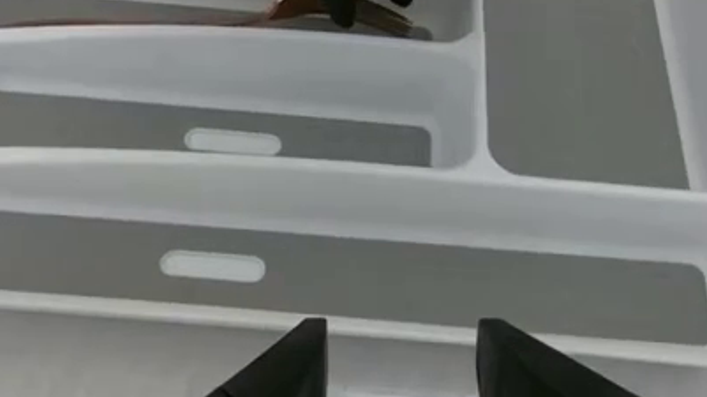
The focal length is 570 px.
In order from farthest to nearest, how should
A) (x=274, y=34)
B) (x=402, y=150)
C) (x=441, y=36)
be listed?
(x=441, y=36) > (x=402, y=150) > (x=274, y=34)

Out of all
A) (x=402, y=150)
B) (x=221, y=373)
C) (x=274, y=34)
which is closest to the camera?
(x=221, y=373)

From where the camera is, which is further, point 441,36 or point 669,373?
point 441,36

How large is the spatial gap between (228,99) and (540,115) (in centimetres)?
14.6

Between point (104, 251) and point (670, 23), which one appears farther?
point (670, 23)

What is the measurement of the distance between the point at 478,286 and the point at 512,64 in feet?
0.386

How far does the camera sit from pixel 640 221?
0.223 metres

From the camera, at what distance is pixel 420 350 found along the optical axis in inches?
8.77

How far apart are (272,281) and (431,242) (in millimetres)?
68

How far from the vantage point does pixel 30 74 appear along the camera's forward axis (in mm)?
259

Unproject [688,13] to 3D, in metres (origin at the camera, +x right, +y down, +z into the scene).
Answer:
(0.168, -0.092, 0.292)

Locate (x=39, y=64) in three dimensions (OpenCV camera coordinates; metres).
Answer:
(-0.138, -0.059, 0.253)

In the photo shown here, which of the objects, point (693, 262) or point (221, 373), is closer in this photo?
point (221, 373)

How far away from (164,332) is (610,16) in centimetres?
26.8

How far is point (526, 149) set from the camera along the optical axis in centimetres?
26.5

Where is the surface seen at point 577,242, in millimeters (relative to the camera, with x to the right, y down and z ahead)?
(94, 19, 239)

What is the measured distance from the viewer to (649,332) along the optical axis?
22.9 cm

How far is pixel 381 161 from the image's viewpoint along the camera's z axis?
0.840ft

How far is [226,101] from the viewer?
0.861 ft

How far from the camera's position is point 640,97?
0.922 ft

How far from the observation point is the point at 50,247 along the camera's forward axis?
230mm

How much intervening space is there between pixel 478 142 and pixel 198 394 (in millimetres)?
142

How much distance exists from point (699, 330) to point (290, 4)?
23.5 cm
